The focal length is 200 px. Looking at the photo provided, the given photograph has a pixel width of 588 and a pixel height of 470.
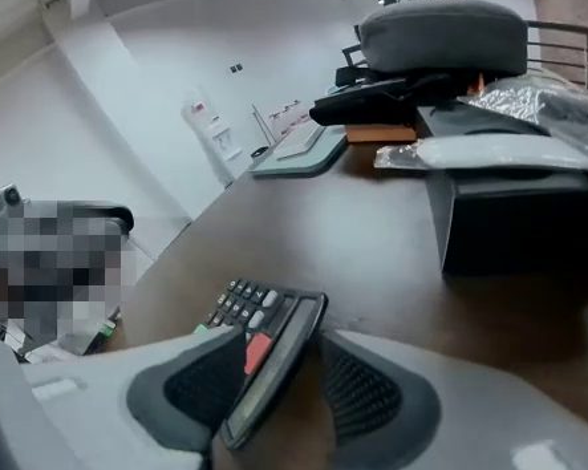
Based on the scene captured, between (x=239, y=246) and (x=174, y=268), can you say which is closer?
(x=239, y=246)

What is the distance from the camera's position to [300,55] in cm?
289.4

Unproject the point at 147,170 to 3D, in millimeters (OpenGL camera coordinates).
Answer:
(-1438, 642, -1638)

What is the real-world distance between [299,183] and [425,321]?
31.1 cm

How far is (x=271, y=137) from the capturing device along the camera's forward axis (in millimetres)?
2915

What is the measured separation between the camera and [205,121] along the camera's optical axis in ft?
6.318

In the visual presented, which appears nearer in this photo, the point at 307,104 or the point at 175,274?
the point at 175,274

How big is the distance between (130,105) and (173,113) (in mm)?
442

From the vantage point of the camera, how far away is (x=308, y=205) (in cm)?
32.3

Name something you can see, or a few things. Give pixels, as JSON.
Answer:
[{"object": "calculator", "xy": [270, 353]}]

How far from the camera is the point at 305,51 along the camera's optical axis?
294.2 cm

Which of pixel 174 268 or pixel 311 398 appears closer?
pixel 311 398

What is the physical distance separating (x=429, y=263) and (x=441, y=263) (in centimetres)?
1.2

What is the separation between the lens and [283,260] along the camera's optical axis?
0.265 metres

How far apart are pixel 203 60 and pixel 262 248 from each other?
2916 mm

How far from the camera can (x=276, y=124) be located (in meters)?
2.773

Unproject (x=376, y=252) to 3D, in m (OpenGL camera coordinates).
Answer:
(0.089, -0.019, -0.210)

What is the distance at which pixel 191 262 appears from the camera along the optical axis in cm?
37.3
